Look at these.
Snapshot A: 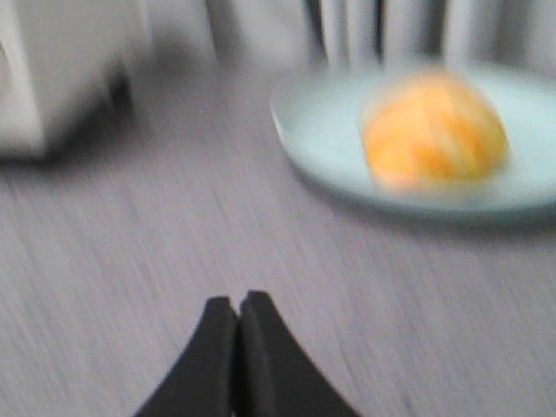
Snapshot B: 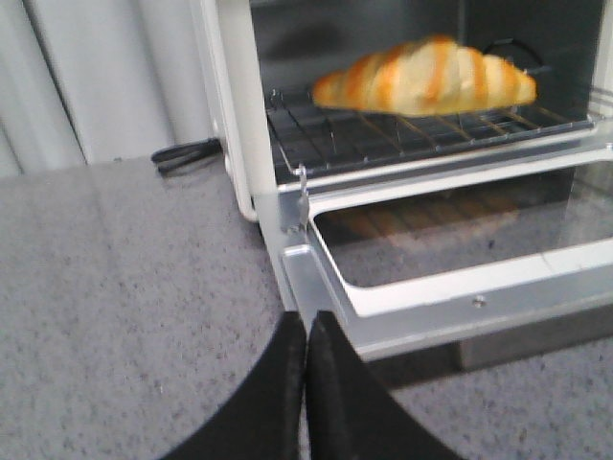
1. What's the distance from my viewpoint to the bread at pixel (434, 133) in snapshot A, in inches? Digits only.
13.1
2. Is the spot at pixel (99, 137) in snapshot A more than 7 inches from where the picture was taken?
Yes.
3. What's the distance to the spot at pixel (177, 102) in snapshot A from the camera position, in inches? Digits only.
20.2
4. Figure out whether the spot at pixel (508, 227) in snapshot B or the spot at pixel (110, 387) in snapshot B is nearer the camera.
spot at pixel (110, 387) in snapshot B
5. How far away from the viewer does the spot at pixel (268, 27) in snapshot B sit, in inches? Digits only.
19.2
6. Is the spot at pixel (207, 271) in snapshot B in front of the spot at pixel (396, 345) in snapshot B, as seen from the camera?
No.
